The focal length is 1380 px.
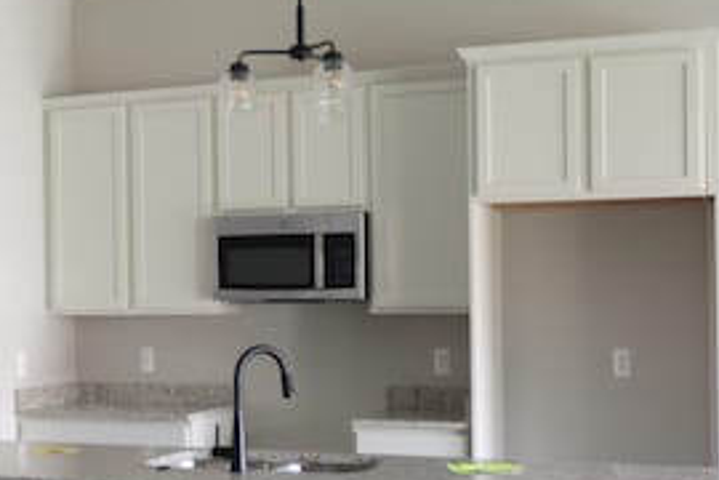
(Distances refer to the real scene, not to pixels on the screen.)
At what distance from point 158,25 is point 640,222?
7.84 ft

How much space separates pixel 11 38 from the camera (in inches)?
237

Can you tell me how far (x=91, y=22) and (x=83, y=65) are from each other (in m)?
0.21

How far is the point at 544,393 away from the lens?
19.5ft

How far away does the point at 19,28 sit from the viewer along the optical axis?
6.11 m

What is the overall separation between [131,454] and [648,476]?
1.61m

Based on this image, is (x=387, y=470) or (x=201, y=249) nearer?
(x=387, y=470)

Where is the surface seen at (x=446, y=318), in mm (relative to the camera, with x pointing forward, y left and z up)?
(6094, -370, -343)

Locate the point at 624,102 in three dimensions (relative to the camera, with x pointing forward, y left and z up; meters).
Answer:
(5.26, -0.96, 0.50)

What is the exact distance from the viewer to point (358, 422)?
5.63 m

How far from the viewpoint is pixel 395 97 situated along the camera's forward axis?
5.82 meters

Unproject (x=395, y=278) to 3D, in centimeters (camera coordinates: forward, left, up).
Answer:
(580, -14, -16)

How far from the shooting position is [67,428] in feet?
19.6

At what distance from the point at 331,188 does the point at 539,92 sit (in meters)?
1.02

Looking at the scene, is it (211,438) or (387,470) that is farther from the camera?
(211,438)

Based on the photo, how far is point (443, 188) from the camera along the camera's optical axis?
18.8ft

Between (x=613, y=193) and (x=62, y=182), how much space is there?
2.51 meters

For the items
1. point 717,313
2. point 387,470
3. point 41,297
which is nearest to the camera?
point 387,470

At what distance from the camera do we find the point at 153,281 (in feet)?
20.2

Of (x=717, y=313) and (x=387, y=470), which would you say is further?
(x=717, y=313)

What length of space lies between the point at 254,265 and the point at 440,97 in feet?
3.46

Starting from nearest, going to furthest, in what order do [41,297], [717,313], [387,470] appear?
[387,470], [717,313], [41,297]

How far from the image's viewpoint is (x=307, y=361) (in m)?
6.25
